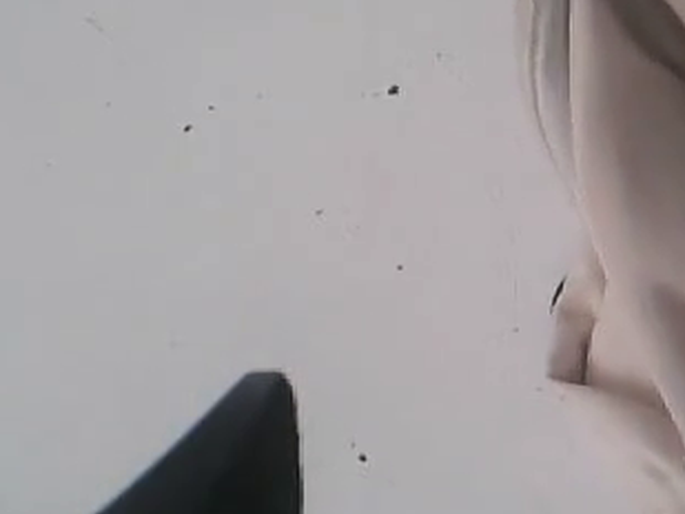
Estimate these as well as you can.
Question: Out of pixel column 409, row 377 and pixel column 89, row 76, which one is the farther away?
Answer: Pixel column 89, row 76.

Question: Roughly how far is the table at column 107, row 78 from pixel column 546, row 317 in the actual scene? [metres]
Answer: Roughly 0.212 m.

Question: What is the distance between the camera and the table at column 107, row 78? [metres]
Answer: Roughly 0.454 m.

Question: Distance of pixel column 479, row 25 from camera < 0.2 m? Answer yes or no.
Answer: No.

Question: Would you say pixel column 278, row 136 is behind pixel column 546, row 317, depth-wise, from the camera's view? Answer yes or no.
Answer: Yes.

Question: Pixel column 216, row 329 — depth? [metres]
Answer: Roughly 0.391 m.

